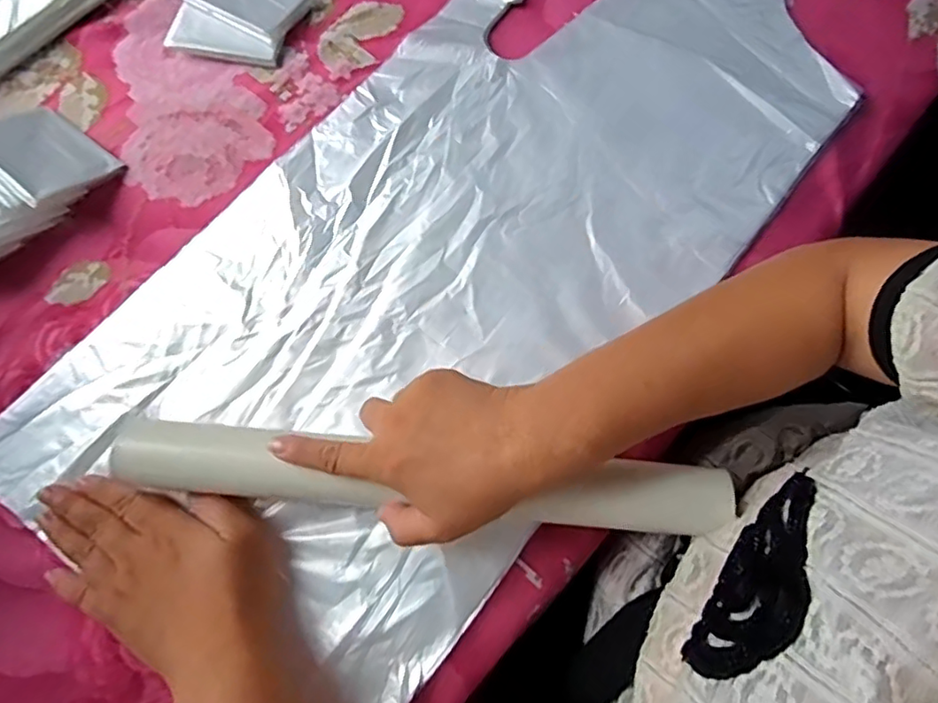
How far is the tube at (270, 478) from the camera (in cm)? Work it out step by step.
Opposite edges: (110, 450), (735, 505)
Physical size: about 37.1 cm
Apparent size = sqrt((735 - 110)^2 + (505 - 450)^2) = 627 px
Focal length: about 590 px
Distance = focal length * physical size / apparent size = 590 * 37.1 / 627 = 34.9 cm
